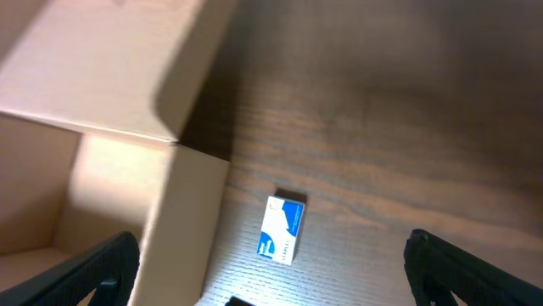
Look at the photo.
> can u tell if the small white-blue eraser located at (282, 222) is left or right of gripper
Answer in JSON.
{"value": "right"}
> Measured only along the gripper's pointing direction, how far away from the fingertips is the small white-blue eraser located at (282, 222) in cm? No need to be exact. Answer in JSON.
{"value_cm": 12}
